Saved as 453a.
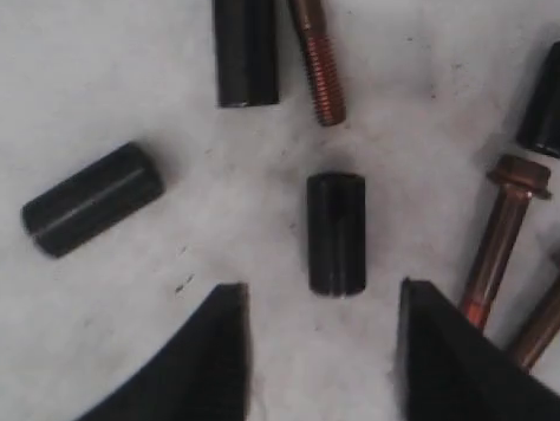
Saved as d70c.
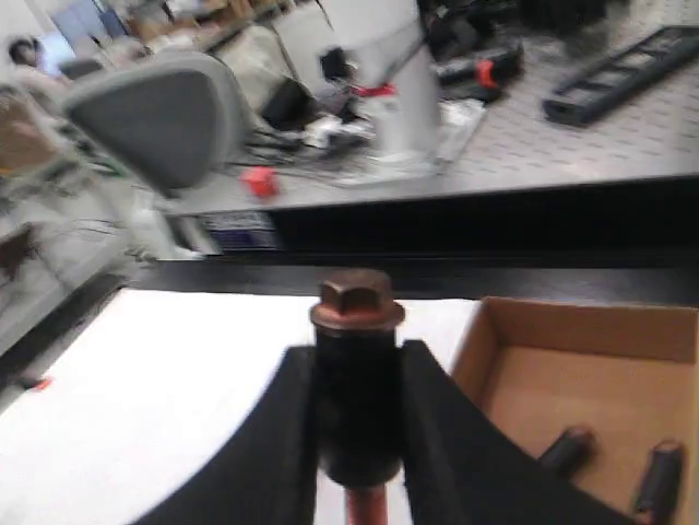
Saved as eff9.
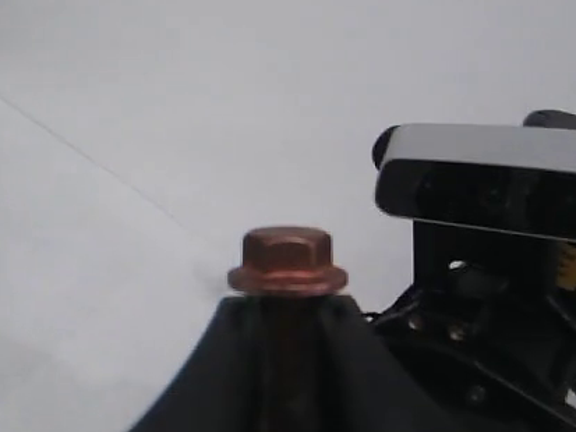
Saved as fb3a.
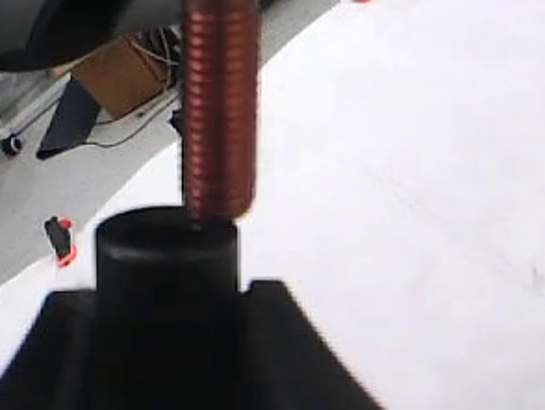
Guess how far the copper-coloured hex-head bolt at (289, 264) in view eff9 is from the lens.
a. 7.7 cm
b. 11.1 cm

b

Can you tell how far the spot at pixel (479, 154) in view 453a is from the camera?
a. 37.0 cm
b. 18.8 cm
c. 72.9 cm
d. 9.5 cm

b

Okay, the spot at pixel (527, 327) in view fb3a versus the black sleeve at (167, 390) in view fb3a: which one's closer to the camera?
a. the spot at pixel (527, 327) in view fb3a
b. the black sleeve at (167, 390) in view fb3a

b

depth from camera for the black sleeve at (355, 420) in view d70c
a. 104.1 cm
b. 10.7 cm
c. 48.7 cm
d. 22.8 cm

b

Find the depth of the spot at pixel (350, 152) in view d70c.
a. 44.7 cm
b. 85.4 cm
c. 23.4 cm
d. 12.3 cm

b

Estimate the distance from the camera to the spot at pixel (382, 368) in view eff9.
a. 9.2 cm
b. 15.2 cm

a

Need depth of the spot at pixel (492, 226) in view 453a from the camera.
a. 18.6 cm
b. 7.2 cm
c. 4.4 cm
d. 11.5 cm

a

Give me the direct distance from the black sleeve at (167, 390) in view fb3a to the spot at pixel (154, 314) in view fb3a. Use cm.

0.9 cm

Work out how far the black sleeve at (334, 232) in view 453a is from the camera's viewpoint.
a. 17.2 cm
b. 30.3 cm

a

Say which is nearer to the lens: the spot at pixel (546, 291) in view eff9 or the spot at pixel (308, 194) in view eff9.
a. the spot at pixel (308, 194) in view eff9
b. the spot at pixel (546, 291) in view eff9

b

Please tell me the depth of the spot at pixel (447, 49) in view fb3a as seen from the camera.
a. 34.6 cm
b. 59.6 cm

b

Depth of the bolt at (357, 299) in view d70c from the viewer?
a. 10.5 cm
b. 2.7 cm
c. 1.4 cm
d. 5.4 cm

a

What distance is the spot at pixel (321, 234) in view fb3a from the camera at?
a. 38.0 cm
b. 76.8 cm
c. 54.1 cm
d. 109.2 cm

c

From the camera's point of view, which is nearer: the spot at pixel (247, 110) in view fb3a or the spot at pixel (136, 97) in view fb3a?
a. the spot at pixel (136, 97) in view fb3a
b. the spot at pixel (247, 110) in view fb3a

b

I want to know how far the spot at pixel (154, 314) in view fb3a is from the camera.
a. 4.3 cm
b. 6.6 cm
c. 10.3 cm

c

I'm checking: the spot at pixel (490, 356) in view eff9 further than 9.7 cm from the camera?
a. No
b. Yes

b

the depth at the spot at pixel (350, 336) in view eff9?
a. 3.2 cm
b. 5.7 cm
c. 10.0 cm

c

